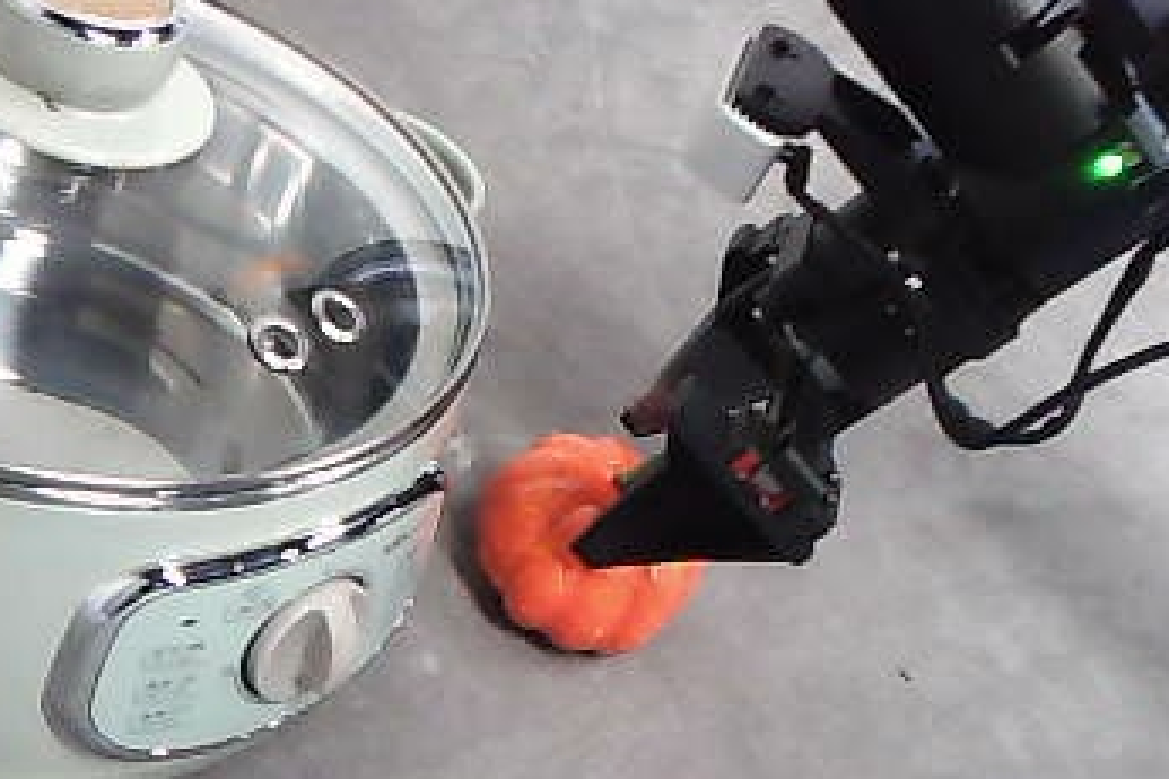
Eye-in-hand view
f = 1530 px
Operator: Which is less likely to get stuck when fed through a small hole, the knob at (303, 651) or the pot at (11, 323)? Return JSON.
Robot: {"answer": "the knob"}
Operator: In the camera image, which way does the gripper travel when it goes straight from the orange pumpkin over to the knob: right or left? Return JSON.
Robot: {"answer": "left"}
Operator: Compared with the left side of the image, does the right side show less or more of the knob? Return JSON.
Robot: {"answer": "less"}
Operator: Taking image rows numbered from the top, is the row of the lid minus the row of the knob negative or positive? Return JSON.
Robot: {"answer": "negative"}
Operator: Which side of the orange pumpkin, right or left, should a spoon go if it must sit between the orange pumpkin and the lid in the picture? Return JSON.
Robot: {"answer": "left"}
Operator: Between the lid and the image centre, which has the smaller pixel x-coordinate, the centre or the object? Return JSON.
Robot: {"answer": "the object"}
